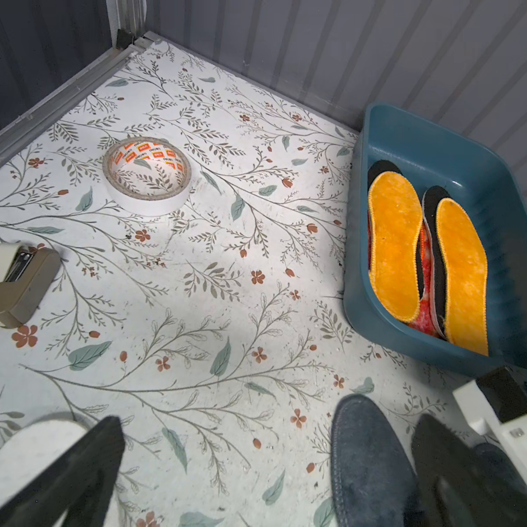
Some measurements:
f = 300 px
Question: what sideways move puts the gripper in line with the orange-yellow insole located at (464, 255)? A rough figure will do.
Answer: right by 0.25 m

Question: Sideways adjustment for the tape roll? A rough figure will do.
Answer: left by 0.14 m

Question: Ignoring left-right and up-down, how far ahead of the fingers along the gripper's pointing direction is the tape roll? A rough figure will do.
Answer: about 0.28 m

